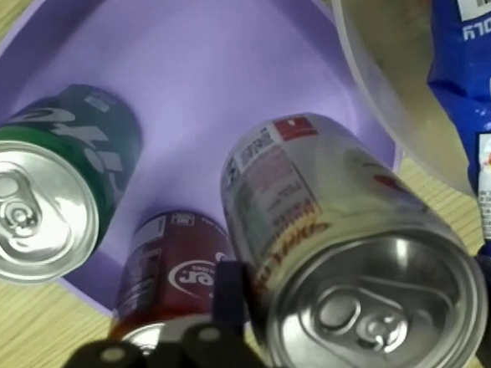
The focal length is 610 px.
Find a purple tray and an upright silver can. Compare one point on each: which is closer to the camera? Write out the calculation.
Purple tray: at (202, 41), depth ≈ 29.3 cm
Upright silver can: at (343, 259), depth ≈ 13.7 cm
Depths: 13.7 < 29.3
Answer: upright silver can
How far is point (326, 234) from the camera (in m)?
0.14
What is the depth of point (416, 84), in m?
0.30
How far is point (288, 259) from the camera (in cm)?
14.1
